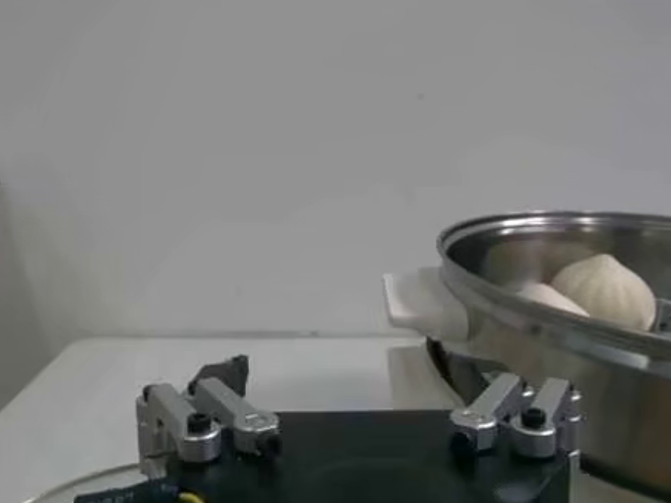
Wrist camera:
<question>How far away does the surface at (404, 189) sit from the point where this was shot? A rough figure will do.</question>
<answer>660 mm</answer>
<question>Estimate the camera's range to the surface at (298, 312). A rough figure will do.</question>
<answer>700 mm</answer>
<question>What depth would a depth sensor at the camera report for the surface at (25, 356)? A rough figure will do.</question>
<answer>704 mm</answer>
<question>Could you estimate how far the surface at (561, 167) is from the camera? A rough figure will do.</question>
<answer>659 mm</answer>
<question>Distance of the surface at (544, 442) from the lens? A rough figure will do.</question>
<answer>154 mm</answer>
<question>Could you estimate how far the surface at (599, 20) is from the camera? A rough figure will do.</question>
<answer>613 mm</answer>
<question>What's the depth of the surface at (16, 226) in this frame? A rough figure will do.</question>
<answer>657 mm</answer>
